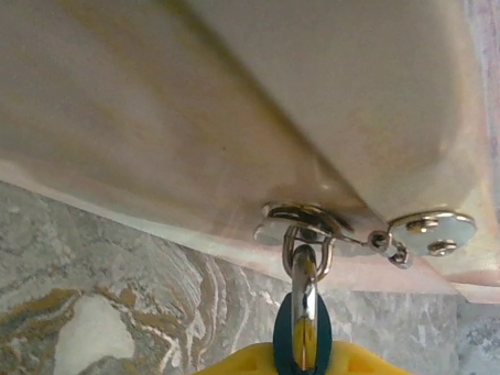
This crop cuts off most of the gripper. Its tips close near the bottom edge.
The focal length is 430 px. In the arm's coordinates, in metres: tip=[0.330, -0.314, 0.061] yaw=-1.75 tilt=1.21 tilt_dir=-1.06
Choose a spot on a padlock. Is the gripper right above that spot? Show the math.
Padlock: pixel (303, 343)
Spot straight below the gripper: (145, 357)
Error right in the image ≈ -0.015 m, ignoring height (the point only appears right of the landing spot because of the viewpoint)
Error up in the image ≈ 0.009 m
Image right, in the arm's axes = (cos(yaw), sin(yaw)) = (cos(-1.75), sin(-1.75)) = (-0.178, -0.984)
Image up, in the arm's axes = (-sin(yaw), cos(yaw)) = (0.984, -0.178)
Move = error right * image right + error up * image up = -0.015 * (-0.178, -0.984) + 0.009 * (0.984, -0.178) = (0.012, 0.013) m
Target = tip + move = (0.330, -0.314) + (0.012, 0.013) = (0.342, -0.301) m
Distance to move = sqrt(0.012^2 + 0.013^2) = 0.018 m
Lined up (within 0.02 m)? 0.018 < 0.02, so yes
